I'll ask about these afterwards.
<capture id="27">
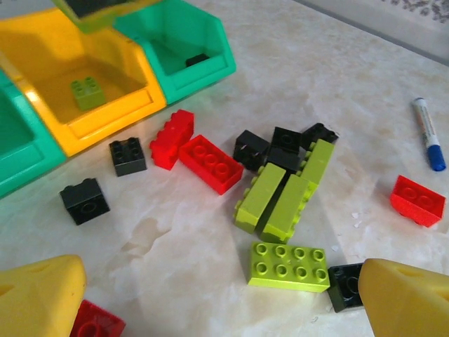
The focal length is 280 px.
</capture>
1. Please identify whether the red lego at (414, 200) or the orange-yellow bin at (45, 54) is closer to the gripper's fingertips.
the red lego
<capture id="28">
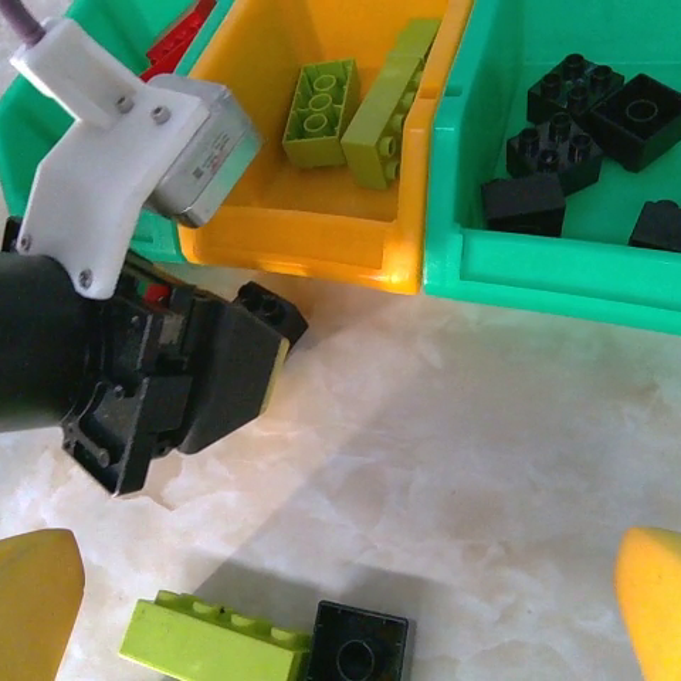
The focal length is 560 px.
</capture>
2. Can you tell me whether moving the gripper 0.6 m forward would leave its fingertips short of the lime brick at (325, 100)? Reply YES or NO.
NO
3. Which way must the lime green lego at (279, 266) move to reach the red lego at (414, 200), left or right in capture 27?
right
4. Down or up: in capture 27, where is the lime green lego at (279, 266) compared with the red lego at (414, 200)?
down
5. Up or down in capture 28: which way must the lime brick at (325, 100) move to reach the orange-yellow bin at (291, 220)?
down
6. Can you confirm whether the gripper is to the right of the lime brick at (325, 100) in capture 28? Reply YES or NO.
YES
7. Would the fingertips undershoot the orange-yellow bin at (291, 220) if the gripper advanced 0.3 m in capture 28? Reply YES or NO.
NO
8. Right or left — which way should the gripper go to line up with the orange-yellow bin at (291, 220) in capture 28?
left
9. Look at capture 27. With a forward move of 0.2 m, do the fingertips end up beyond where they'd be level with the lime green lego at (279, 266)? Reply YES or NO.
YES
